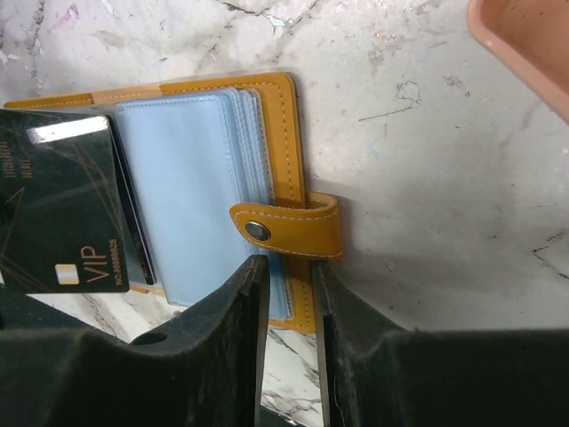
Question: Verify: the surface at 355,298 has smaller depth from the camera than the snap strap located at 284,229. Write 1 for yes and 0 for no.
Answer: 1

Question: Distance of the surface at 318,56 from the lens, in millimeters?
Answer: 120 millimeters

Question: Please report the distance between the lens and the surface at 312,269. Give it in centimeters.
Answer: 14.2 centimeters

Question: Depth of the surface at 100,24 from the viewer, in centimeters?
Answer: 16.3 centimeters

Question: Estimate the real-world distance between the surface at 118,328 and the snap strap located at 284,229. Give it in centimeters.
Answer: 18.0 centimeters

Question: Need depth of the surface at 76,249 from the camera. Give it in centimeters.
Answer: 17.5 centimeters

